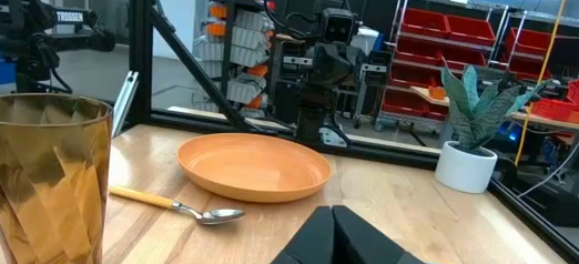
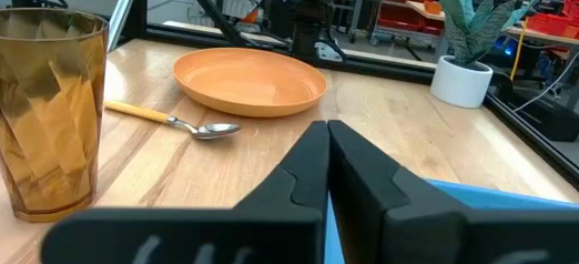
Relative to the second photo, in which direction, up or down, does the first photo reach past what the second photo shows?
up
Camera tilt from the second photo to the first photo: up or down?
up
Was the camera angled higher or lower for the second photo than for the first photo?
lower
